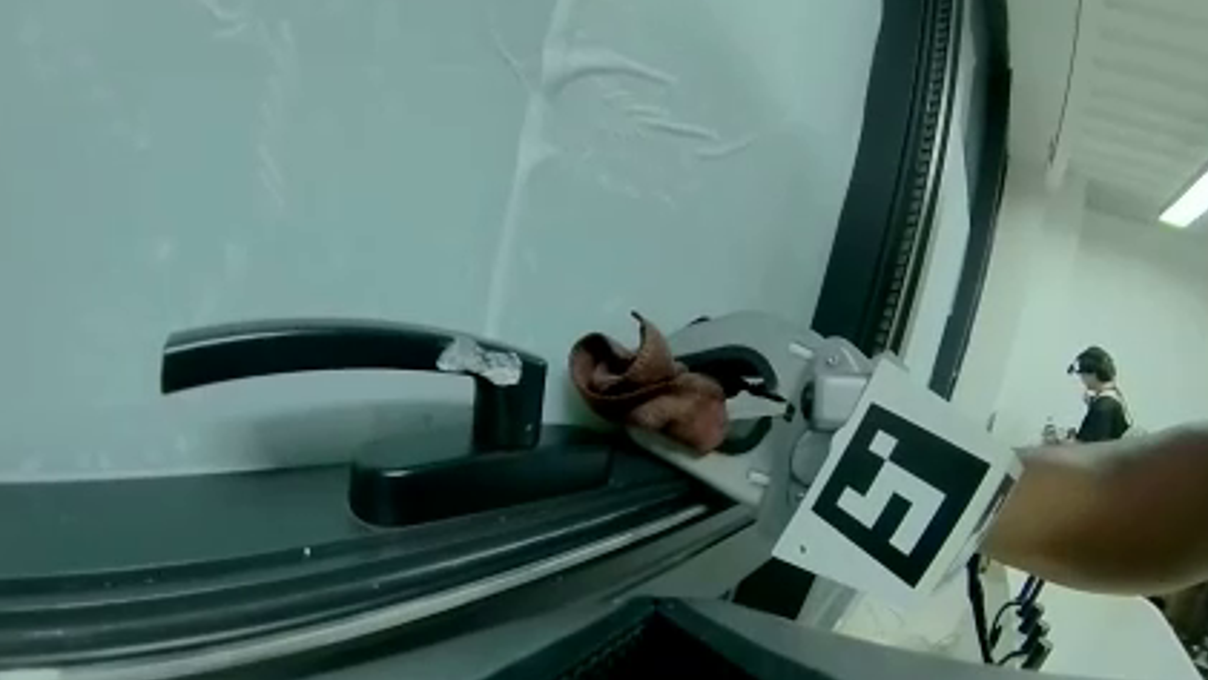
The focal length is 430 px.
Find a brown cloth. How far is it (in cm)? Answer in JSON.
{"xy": [644, 391], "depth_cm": 21.4}
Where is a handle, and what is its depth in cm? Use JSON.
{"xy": [305, 345], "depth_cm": 10.1}
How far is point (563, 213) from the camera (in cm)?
20.4
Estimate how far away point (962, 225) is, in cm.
144.4
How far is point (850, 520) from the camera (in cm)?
15.8
